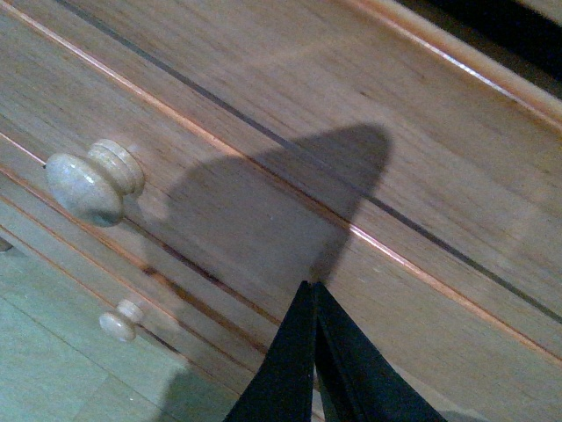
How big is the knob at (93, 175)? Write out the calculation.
Actual size ≈ 2.2 cm
Opposite edges: (69, 211), (116, 144)
Apparent size = √((116 − 69)² + (211 − 144)²) = 82 px
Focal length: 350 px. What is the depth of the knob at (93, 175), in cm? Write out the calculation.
Depth = focal length × actual size ÷ apparent size = 350 × 2.2 ÷ 82 = 9.4 cm
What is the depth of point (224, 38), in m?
0.063
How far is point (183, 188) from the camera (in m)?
0.099
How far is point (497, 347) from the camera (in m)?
0.088
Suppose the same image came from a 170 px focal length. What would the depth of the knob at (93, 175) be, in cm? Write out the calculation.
Depth = focal length × actual size ÷ apparent size = 170 × 2.2 ÷ 82 = 4.6 cm
